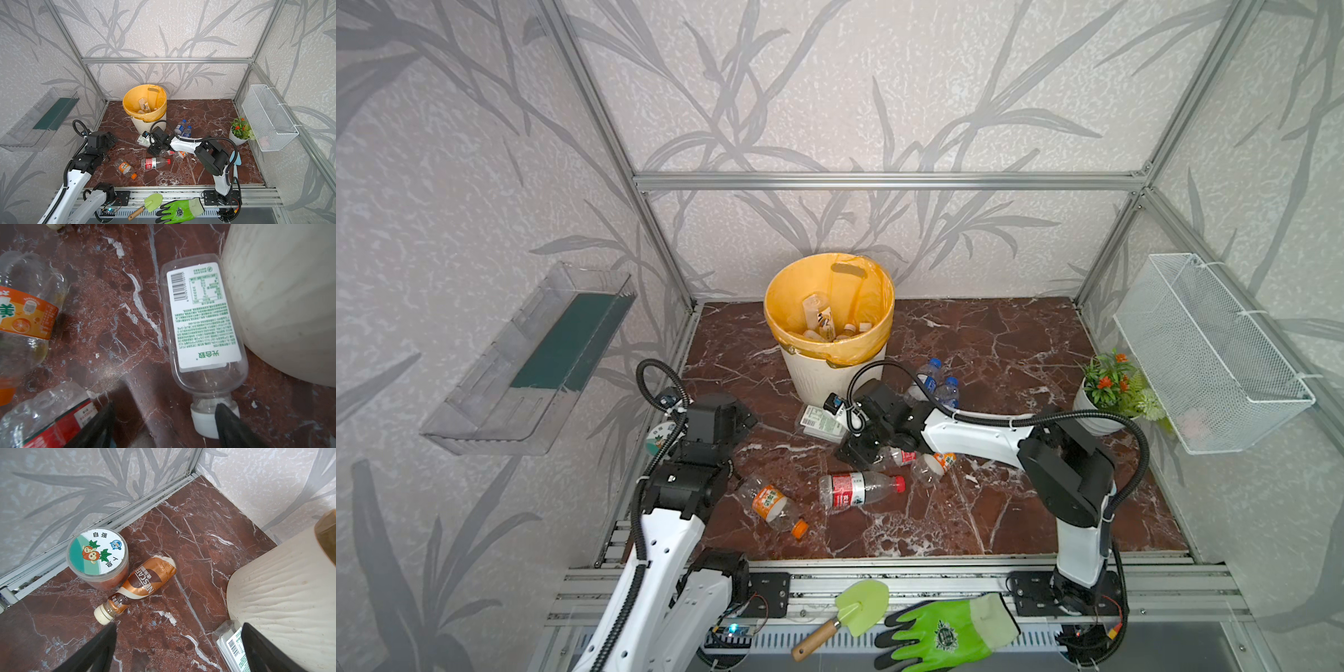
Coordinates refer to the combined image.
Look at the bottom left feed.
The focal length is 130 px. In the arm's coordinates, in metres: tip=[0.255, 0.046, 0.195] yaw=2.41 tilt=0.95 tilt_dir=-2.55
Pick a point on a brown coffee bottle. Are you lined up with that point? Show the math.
Brown coffee bottle: at (140, 583)
Going straight down, the gripper lands at: (146, 626)
Offset right in the picture ≈ -0.025 m
Offset up in the picture ≈ 0.067 m
Picture right, in the arm's axes = (cos(yaw), sin(yaw)) = (cos(2.41), sin(2.41)) = (-0.744, 0.668)
Picture up, in the arm's axes = (-sin(yaw), cos(yaw)) = (-0.668, -0.744)
Move = offset right · picture right + offset up · picture up = -0.025 · (-0.744, 0.668) + 0.067 · (-0.668, -0.744) = (-0.026, -0.067) m
Goal = tip + move = (0.255, 0.046) + (-0.026, -0.067) = (0.229, -0.021) m
Distance to move = √((-0.026)² + (-0.067)²) = 0.072 m
Lined up (within 0.02 m)? 0.072 ≥ 0.02, so no
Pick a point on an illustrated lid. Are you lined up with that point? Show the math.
Illustrated lid: at (97, 556)
Going straight down, the gripper lands at: (146, 626)
Offset right in the picture ≈ -0.093 m
Offset up in the picture ≈ 0.092 m
Picture right, in the arm's axes = (cos(yaw), sin(yaw)) = (cos(2.41), sin(2.41)) = (-0.744, 0.668)
Picture up, in the arm's axes = (-sin(yaw), cos(yaw)) = (-0.668, -0.744)
Move = offset right · picture right + offset up · picture up = -0.093 · (-0.744, 0.668) + 0.092 · (-0.668, -0.744) = (0.008, -0.131) m
Goal = tip + move = (0.255, 0.046) + (0.008, -0.131) = (0.263, -0.085) m
Distance to move = √(0.008² + (-0.131)²) = 0.131 m
Lined up (within 0.02 m)? 0.131 ≥ 0.02, so no
